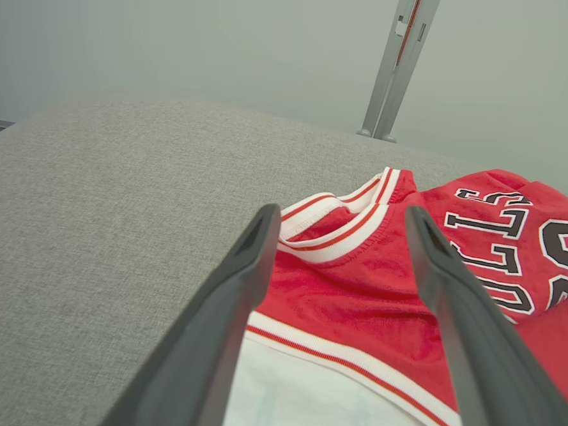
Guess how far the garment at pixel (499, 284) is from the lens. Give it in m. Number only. 0.212
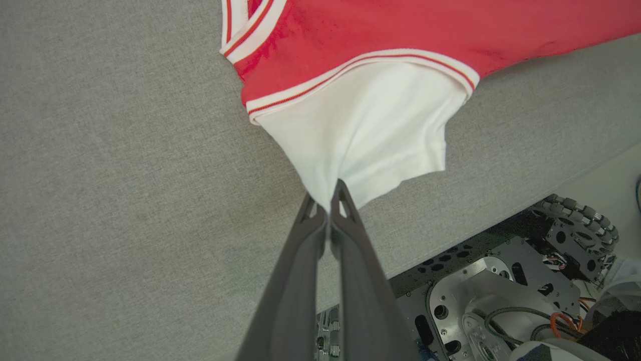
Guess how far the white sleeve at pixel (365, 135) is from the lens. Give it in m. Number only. 0.136
